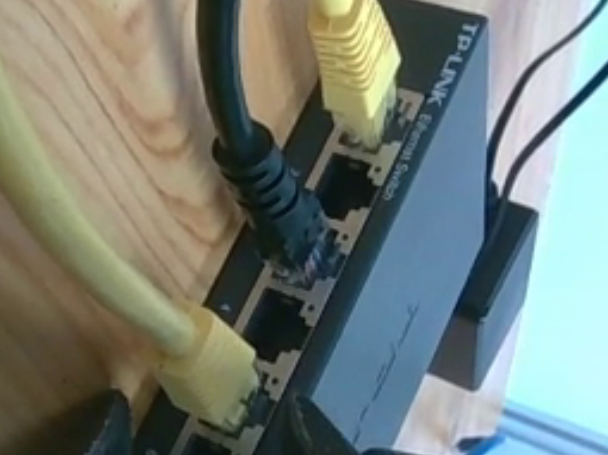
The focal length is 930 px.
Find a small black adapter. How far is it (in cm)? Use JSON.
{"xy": [494, 289], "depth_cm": 29.7}
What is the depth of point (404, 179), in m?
0.168
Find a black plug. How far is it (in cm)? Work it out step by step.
Position in the image: (282, 210)
Endpoints: (247, 220), (307, 191)
Apparent size = sqrt((307 - 247)^2 + (220 - 191)^2) = 67 px
Actual size ≈ 1.1 cm
Distance = focal length * actual size / apparent size = 930 * 1.1 / 67 = 15.3 cm
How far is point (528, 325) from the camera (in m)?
0.784
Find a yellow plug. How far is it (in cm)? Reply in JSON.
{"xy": [358, 51], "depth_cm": 14.6}
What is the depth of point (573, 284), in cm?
70.5
